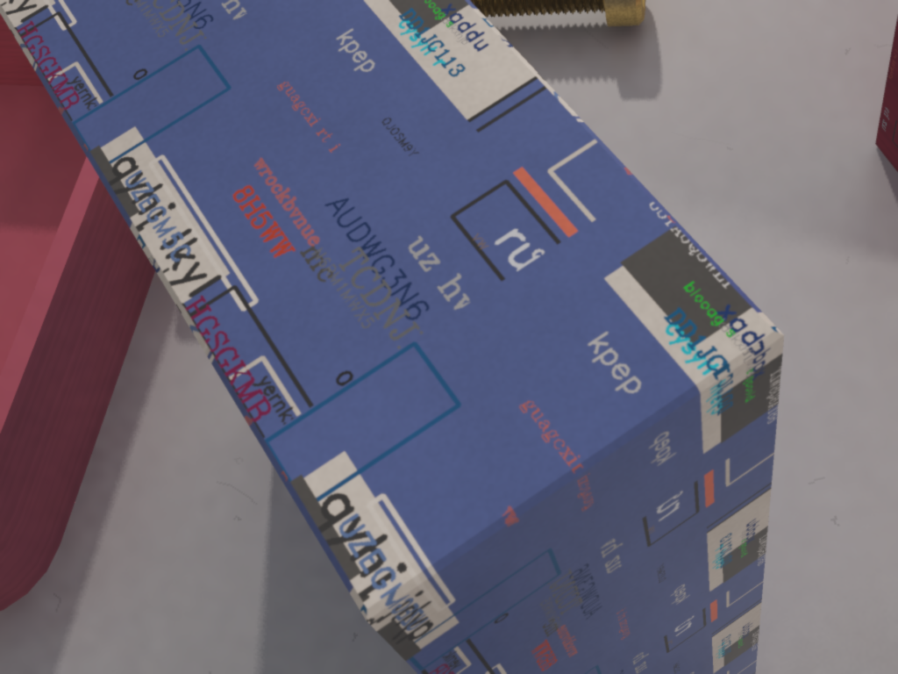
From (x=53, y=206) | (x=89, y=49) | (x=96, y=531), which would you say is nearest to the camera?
(x=89, y=49)

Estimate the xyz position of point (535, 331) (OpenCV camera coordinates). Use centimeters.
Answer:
(1.0, -0.1, 14.6)

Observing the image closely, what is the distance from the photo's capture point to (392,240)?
0.512 feet

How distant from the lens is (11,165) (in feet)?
1.48

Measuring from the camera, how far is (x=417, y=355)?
5.81 inches

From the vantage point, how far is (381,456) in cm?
14.2

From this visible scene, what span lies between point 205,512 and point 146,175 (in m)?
0.22

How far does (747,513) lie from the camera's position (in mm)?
186

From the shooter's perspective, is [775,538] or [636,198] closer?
[636,198]

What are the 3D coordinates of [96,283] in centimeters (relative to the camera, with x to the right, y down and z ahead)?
(-11.1, -1.7, 38.5)

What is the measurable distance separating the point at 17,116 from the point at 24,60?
21 mm

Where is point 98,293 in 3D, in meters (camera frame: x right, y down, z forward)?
(-0.110, -0.014, 0.387)

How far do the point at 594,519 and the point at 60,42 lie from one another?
107mm

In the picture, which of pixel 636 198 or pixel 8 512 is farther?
pixel 8 512

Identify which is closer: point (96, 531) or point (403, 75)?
point (403, 75)

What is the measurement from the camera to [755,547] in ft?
0.67

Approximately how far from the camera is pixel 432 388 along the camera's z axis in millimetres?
145

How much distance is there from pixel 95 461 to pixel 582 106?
198mm

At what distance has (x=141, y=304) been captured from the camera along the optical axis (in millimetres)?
414

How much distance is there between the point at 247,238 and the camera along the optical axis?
0.527ft

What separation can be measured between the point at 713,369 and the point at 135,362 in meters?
0.30

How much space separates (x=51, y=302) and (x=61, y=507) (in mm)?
64

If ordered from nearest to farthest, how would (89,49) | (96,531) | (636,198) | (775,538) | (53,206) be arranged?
(636,198) < (89,49) < (775,538) < (96,531) < (53,206)
